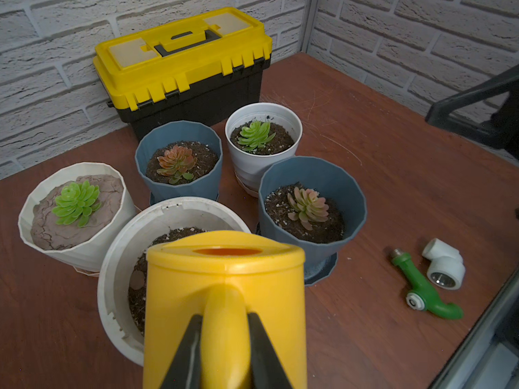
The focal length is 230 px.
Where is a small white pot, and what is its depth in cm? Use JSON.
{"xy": [181, 212], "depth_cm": 29.6}
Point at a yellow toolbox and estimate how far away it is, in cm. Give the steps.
Position in the image: (184, 70)
Endpoints: (110, 97), (271, 50)
Size in the image = √((271 − 110)² + (97 − 50)²) = 168 px
True size ≈ 33.9 cm
Distance from the camera = focal length × true size / size in the image = 230 × 33.9 / 168 = 46.4 cm
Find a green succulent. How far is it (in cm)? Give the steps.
Position in the image: (75, 202)
Endpoints: (61, 192), (90, 215)
Size in the image = √((90 − 61)² + (215 − 192)²) = 37 px
True size ≈ 4.9 cm
Distance from the camera = focal length × true size / size in the image = 230 × 4.9 / 37 = 30.5 cm
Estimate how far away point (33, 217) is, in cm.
32.0
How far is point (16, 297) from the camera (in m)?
0.37
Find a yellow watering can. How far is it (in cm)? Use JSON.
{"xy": [225, 324], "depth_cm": 6.2}
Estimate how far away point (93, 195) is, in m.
0.32
